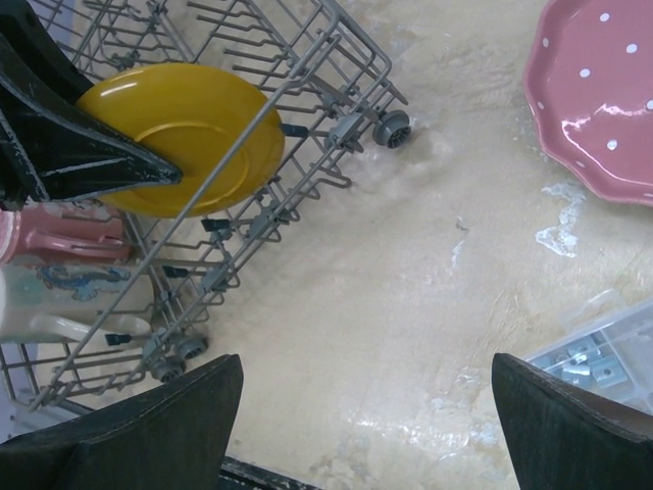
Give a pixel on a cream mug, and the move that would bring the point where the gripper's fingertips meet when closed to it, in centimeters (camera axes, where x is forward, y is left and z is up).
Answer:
(26,303), offset (29.0, 28.9, -1.7)

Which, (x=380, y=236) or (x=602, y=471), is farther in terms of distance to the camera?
(x=380, y=236)

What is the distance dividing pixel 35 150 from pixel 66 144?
16mm

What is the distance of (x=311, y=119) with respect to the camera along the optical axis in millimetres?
471

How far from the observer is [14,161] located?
270 mm

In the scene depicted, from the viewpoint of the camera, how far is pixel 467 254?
0.36 meters

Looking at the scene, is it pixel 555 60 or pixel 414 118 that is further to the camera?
pixel 414 118

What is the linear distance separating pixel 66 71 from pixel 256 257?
263mm

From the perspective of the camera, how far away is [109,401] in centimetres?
62.4

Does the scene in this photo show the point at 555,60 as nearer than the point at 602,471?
No

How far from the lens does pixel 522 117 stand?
349 mm

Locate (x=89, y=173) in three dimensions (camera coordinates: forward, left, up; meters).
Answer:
(0.297, 0.150, 0.046)

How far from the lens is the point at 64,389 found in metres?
0.43

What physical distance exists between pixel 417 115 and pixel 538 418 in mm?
345

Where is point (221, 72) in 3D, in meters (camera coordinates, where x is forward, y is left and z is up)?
(0.294, 0.067, 0.111)

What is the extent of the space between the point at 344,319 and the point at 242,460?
0.667 ft

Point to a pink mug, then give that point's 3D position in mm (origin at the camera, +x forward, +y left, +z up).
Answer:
(41, 234), at (499, 302, 11)

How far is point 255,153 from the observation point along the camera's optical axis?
12.80 inches

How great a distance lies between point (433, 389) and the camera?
1.222ft
